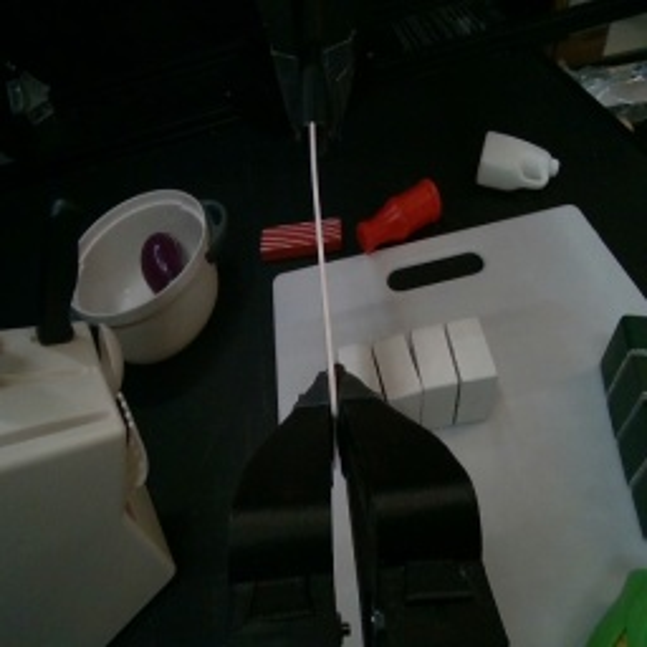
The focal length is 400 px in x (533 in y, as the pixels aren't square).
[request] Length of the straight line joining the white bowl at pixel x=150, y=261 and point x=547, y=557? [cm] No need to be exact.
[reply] 36
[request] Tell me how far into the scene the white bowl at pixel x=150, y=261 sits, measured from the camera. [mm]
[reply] 364
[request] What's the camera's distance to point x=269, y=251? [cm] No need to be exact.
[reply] 41
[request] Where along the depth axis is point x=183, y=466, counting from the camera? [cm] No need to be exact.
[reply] 31
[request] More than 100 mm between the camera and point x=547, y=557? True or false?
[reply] True.
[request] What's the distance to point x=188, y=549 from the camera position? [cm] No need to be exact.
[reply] 28
